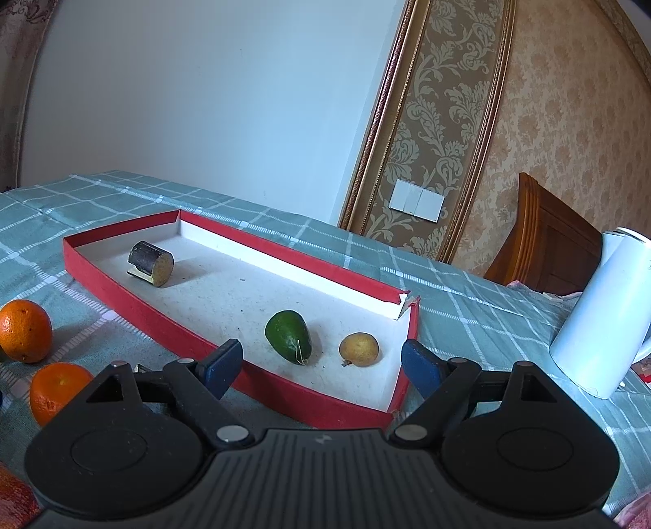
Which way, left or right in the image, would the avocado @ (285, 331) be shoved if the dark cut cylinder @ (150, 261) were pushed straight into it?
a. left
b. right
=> b.
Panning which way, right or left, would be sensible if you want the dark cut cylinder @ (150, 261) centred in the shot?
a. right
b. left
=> b.
